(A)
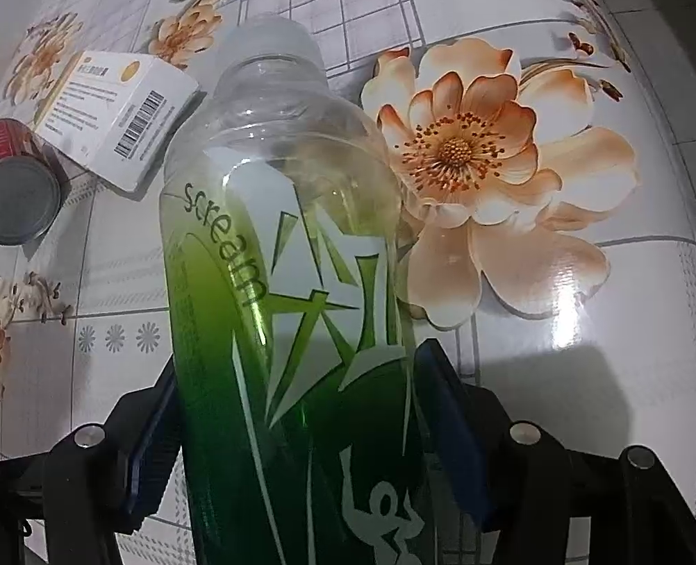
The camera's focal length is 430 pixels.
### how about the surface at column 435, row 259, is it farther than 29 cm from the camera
no

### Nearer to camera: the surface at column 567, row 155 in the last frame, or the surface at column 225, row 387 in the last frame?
Measured from the camera, the closer of the surface at column 567, row 155 in the last frame and the surface at column 225, row 387 in the last frame is the surface at column 225, row 387 in the last frame.

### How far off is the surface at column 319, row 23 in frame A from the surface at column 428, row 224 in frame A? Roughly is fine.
Going straight from the surface at column 428, row 224 in frame A to the surface at column 319, row 23 in frame A covers 12 cm.

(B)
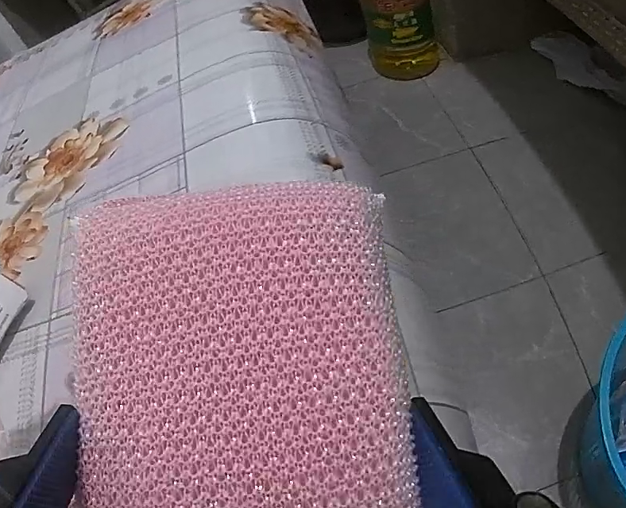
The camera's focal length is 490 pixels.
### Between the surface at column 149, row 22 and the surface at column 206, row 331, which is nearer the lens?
Of the surface at column 206, row 331 and the surface at column 149, row 22, the camera is closer to the surface at column 206, row 331.

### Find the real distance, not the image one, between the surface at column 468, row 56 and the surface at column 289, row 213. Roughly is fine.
In the real scene, the surface at column 468, row 56 and the surface at column 289, row 213 are separated by 107 cm, point to point.

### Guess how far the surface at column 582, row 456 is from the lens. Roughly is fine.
In camera coordinates, the surface at column 582, row 456 has a depth of 53 cm.

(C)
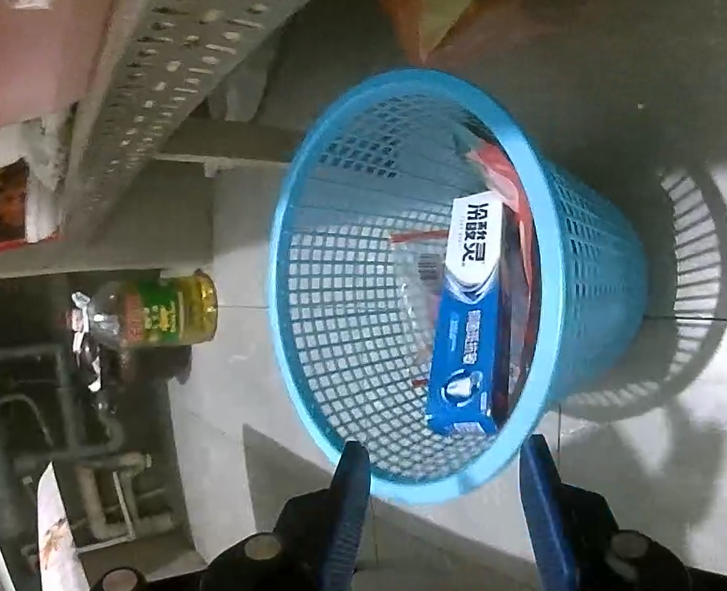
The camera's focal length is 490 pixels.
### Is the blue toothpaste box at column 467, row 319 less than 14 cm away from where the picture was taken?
no

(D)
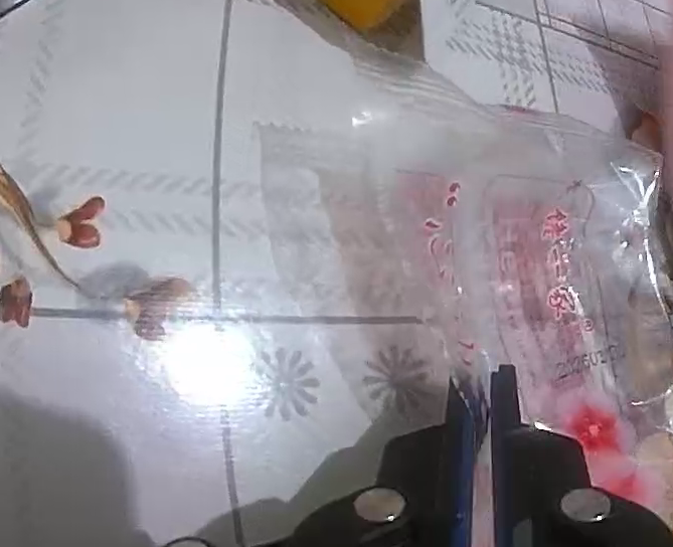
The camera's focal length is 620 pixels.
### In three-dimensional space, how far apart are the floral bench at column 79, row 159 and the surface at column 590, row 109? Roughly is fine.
Measured in 3D, the distance from the floral bench at column 79, row 159 to the surface at column 590, row 109 is 15 cm.

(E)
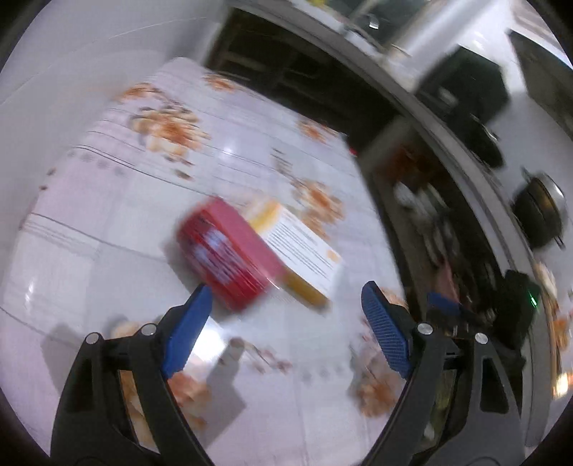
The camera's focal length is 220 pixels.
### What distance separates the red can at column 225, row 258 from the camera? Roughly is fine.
From the lens, the red can at column 225, row 258 is about 16 cm away.

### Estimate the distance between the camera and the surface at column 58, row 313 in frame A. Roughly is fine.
The camera sees the surface at column 58, row 313 in frame A at a depth of 21 cm.

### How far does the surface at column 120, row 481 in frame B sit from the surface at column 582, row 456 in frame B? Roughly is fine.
The Euclidean distance from the surface at column 582, row 456 in frame B to the surface at column 120, row 481 in frame B measures 63 cm.

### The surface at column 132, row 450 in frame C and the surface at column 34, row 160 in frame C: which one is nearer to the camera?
Looking at the surface at column 132, row 450 in frame C and the surface at column 34, row 160 in frame C, the camera sits closer to the surface at column 34, row 160 in frame C.

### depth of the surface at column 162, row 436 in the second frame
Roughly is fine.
The camera sees the surface at column 162, row 436 in the second frame at a depth of 9 cm.

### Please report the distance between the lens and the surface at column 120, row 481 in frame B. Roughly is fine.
The camera sees the surface at column 120, row 481 in frame B at a depth of 9 cm.

